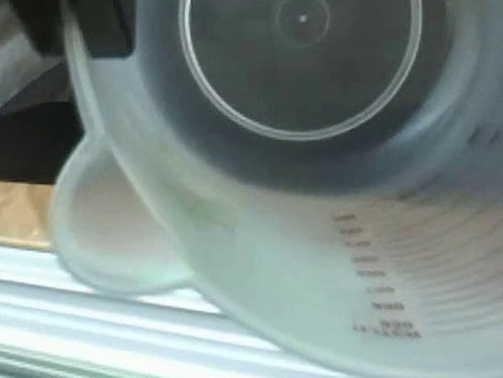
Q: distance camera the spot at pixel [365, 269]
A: 0.187 m
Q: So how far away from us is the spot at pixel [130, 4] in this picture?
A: 0.155 m
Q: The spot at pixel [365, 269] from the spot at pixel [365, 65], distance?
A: 0.058 m
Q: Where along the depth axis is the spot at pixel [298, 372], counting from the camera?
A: 0.244 m
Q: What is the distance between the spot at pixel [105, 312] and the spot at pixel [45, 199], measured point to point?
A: 0.073 m
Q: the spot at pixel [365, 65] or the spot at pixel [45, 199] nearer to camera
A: The spot at pixel [365, 65]
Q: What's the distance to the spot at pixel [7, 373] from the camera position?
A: 0.315 m
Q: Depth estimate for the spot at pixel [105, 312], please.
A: 0.291 m
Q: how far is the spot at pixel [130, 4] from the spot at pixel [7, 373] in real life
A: 0.193 m
